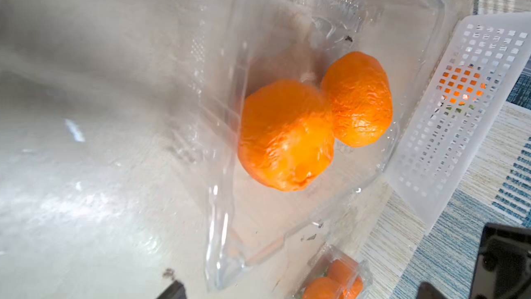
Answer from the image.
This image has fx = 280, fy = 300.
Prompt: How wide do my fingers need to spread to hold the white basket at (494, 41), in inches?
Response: 4.3 inches

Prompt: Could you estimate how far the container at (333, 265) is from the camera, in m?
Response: 0.434 metres

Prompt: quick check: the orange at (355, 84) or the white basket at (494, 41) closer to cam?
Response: the orange

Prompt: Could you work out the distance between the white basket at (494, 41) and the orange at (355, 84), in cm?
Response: 34.7 centimetres

